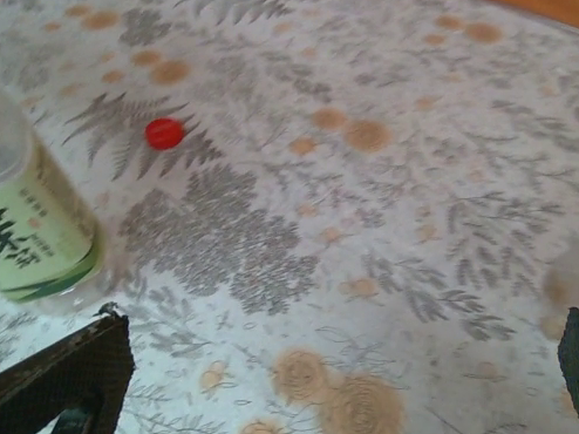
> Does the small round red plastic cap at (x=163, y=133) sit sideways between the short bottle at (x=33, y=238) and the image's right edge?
Yes.
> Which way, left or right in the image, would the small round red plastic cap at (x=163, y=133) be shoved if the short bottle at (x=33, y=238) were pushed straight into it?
Right.
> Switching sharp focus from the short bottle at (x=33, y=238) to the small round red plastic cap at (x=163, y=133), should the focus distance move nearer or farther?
Farther.
